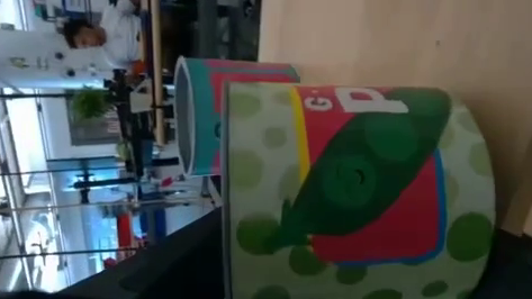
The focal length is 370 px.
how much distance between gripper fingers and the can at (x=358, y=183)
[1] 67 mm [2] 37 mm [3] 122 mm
[2] 37 mm
